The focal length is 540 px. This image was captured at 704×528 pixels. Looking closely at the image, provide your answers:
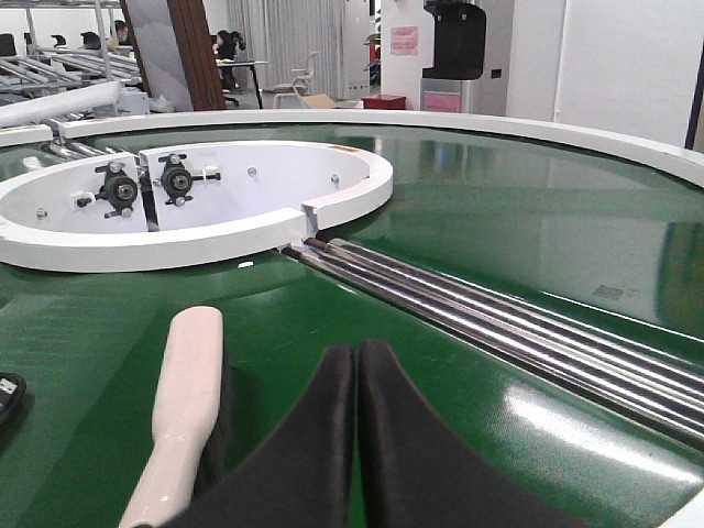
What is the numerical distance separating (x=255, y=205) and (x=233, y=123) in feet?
2.030

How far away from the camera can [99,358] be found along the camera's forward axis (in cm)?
45.8

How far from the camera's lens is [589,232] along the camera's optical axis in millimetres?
713

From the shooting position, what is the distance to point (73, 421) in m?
0.382

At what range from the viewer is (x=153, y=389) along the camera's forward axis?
413 millimetres

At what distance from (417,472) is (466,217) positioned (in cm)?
73.5

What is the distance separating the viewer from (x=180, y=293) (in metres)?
0.565

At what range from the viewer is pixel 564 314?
0.512 metres

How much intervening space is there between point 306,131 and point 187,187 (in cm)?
51.8

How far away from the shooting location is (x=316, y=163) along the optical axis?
3.606 ft

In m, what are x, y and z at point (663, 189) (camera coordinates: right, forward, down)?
(0.500, 0.882, -0.090)

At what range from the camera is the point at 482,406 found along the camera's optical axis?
1.258 ft

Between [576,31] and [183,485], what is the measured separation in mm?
3593

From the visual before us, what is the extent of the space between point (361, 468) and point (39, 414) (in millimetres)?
370

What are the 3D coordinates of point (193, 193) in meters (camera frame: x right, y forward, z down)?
(-0.329, 1.125, -0.109)

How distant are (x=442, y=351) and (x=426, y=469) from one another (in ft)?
1.277

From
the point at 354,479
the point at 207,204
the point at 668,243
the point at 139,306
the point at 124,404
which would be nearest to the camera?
the point at 354,479

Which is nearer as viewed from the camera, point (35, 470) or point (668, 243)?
point (35, 470)

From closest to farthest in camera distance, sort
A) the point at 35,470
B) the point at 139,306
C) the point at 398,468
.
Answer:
the point at 398,468 < the point at 35,470 < the point at 139,306

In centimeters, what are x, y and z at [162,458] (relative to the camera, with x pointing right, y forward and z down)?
(-8.8, 25.4, 9.9)

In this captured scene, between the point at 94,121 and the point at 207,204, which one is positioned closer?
the point at 207,204

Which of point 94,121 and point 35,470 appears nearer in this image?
point 35,470

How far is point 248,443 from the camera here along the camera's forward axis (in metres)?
0.357
